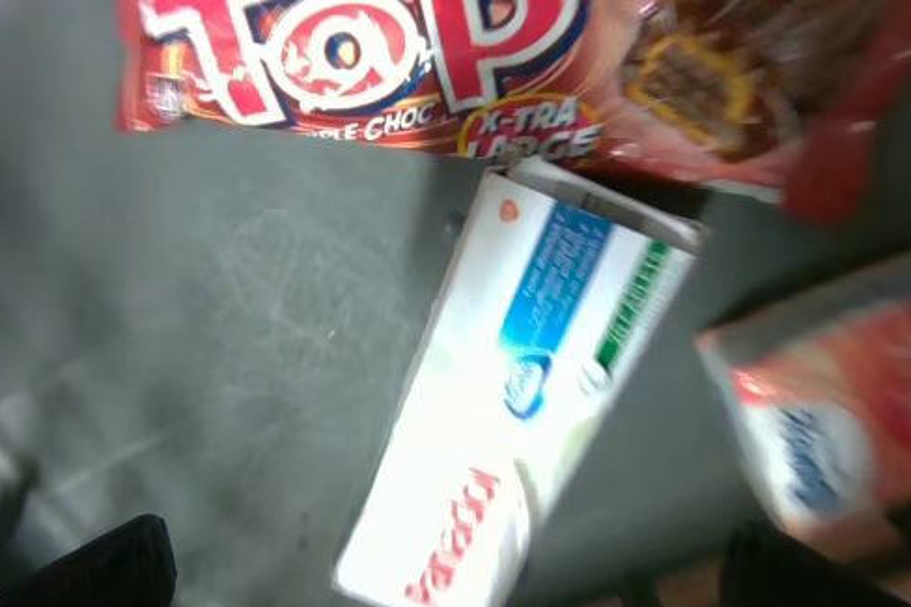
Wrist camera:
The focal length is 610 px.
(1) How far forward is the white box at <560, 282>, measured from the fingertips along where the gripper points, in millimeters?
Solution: 57 millimeters.
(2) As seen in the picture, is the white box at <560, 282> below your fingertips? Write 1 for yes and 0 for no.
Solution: 0.
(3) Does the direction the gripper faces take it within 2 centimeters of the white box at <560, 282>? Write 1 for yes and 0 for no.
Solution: 0
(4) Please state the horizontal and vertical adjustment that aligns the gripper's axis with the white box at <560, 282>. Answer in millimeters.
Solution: Right by 27 millimeters, up by 23 millimeters.
